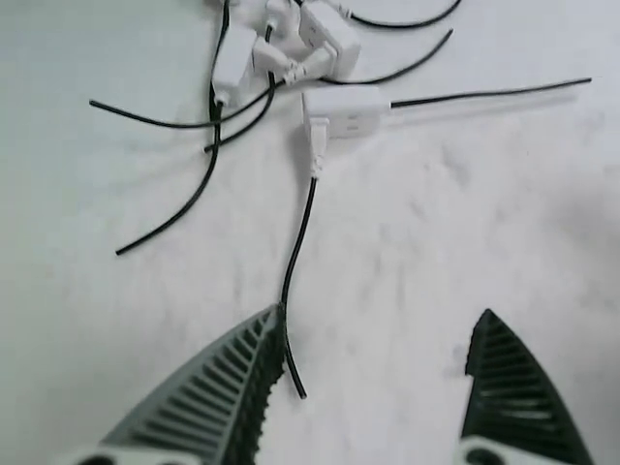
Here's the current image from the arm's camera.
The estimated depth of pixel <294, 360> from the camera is 22.2 cm.
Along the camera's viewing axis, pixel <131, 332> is 23.5 cm out.
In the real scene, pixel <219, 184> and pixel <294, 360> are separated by 11.3 cm, point to point.
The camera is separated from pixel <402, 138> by 27.1 cm.
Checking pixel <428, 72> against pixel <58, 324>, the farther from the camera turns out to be pixel <428, 72>.
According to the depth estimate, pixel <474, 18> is 30.1 cm from the camera.
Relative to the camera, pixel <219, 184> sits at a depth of 26.6 cm.
